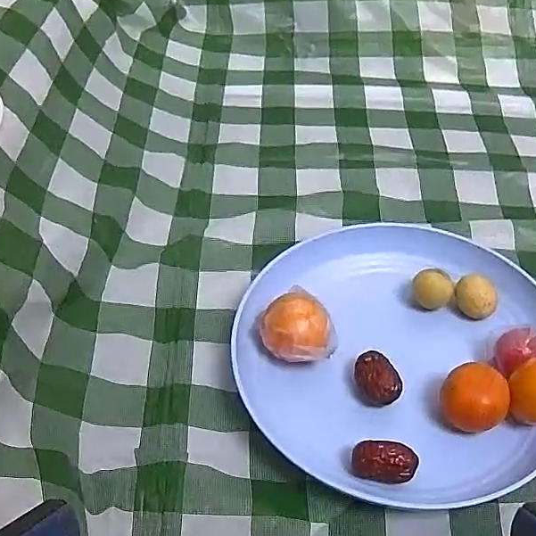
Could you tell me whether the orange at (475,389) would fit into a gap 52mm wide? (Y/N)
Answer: Y
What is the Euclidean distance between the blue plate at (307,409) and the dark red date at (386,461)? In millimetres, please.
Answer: 56
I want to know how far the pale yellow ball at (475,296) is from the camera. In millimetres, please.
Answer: 389
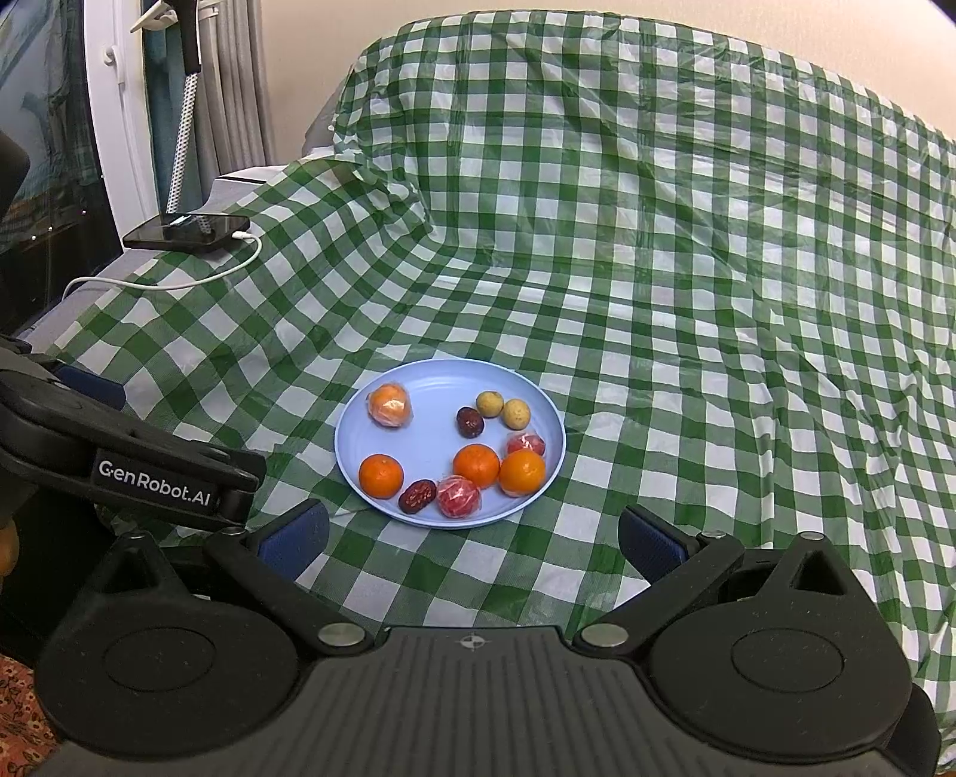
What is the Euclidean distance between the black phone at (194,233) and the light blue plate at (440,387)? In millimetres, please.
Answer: 313
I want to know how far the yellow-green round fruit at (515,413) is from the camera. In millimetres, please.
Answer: 403
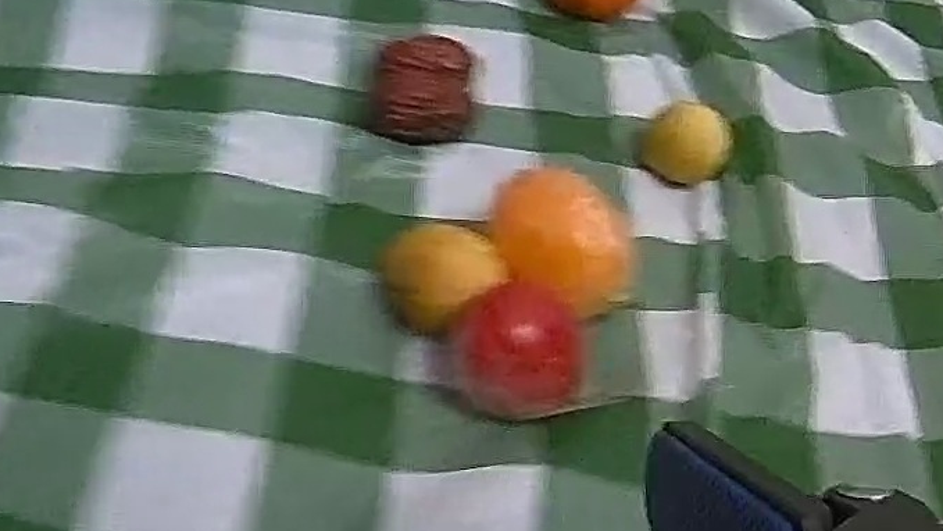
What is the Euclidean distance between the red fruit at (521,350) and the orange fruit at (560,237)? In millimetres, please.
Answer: 35
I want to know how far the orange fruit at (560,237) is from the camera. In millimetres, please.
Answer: 242
